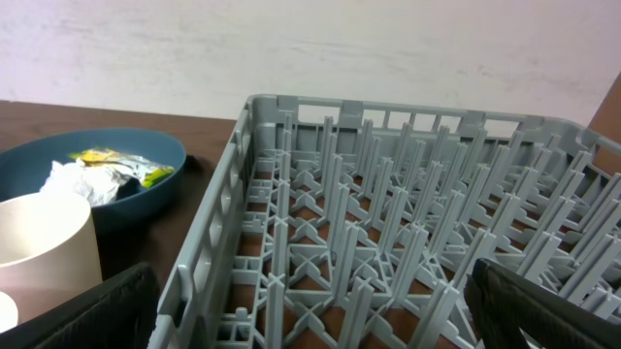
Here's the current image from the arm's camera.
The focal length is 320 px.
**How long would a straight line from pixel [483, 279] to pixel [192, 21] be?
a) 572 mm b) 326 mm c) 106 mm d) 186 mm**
a)

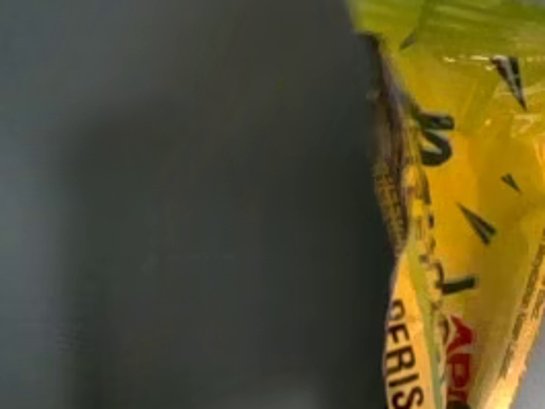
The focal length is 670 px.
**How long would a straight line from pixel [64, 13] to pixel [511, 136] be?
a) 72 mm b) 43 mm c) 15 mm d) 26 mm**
a)

